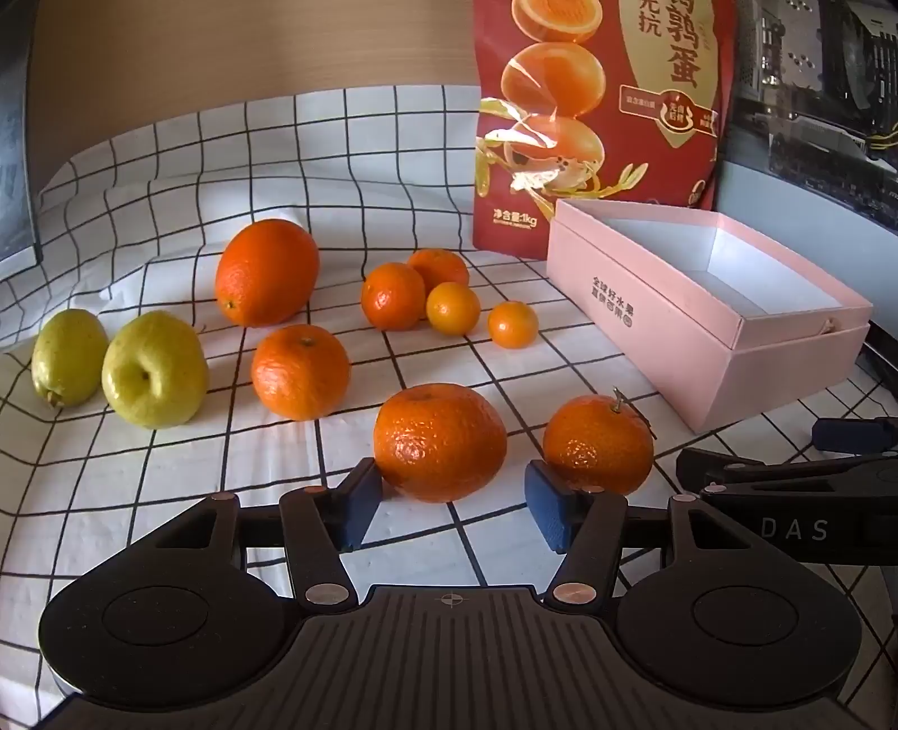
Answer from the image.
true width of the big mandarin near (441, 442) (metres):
0.047
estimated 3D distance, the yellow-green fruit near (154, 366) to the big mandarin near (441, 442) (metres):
0.140
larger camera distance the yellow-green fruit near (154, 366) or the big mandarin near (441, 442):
yellow-green fruit
